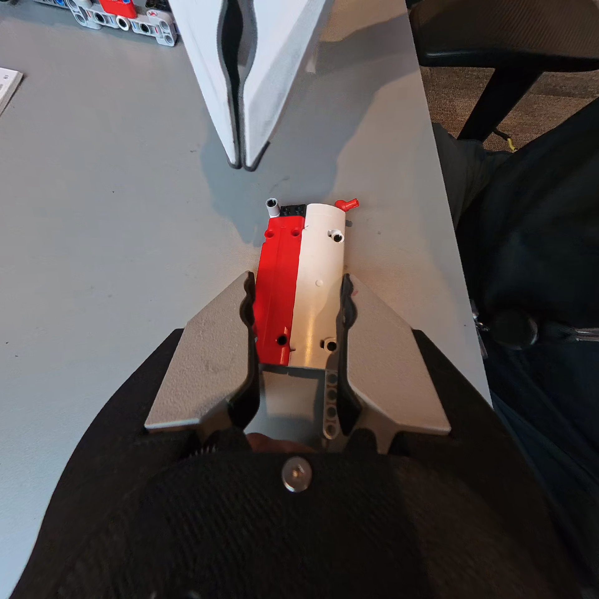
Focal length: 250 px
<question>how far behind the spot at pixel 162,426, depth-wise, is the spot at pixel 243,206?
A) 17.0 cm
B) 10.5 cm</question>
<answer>B</answer>
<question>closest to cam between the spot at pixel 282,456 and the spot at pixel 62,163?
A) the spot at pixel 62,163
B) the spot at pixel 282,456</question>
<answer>B</answer>
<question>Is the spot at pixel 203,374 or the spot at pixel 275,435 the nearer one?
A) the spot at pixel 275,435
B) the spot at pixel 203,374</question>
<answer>B</answer>
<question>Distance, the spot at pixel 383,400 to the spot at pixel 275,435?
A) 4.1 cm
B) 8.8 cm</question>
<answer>B</answer>
